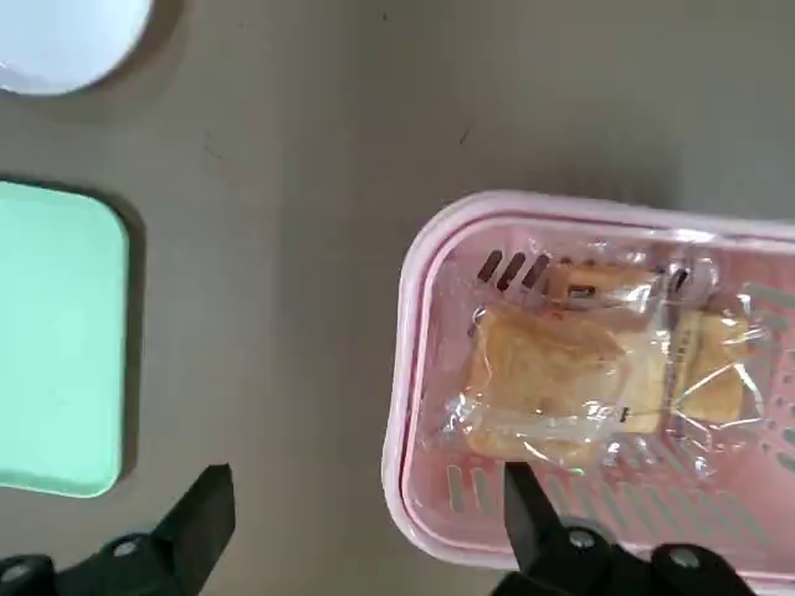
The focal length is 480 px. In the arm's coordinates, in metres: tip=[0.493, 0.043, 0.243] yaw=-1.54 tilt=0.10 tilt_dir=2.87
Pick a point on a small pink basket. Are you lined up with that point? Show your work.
Small pink basket: pixel (442, 491)
Where the gripper would land: (397, 307)
Error right in the picture ≈ 0.032 m
Error up in the picture ≈ -0.109 m
Picture right, in the arm's axes = (cos(yaw), sin(yaw)) = (cos(-1.54), sin(-1.54)) = (0.031, -1.000)
Picture up, in the arm's axes = (-sin(yaw), cos(yaw)) = (1.000, 0.031)
Move = error right × picture right + error up × picture up = 0.032 × (0.031, -1.000) + (-0.109) × (1.000, 0.031) = (-0.108, -0.035) m
Goal = tip + move = (0.493, 0.043) + (-0.108, -0.035) = (0.385, 0.008) m
Length of the move = √((-0.108)² + (-0.035)²) = 0.114 m
Lined up (within 0.02 m)? 0.114 ≥ 0.02, so no
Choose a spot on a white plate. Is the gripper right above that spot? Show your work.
White plate: pixel (59, 44)
Where the gripper would land: (397, 307)
Error right in the picture ≈ -0.243 m
Error up in the picture ≈ 0.197 m
Picture right, in the arm's axes = (cos(yaw), sin(yaw)) = (cos(-1.54), sin(-1.54)) = (0.031, -1.000)
Picture up, in the arm's axes = (-sin(yaw), cos(yaw)) = (1.000, 0.031)
Move = error right × picture right + error up × picture up = -0.243 × (0.031, -1.000) + 0.197 × (1.000, 0.031) = (0.189, 0.249) m
Goal = tip + move = (0.493, 0.043) + (0.189, 0.249) = (0.682, 0.292) m
Length of the move = √(0.189² + 0.249²) = 0.313 m
Lined up (within 0.02 m)? 0.313 ≥ 0.02, so no
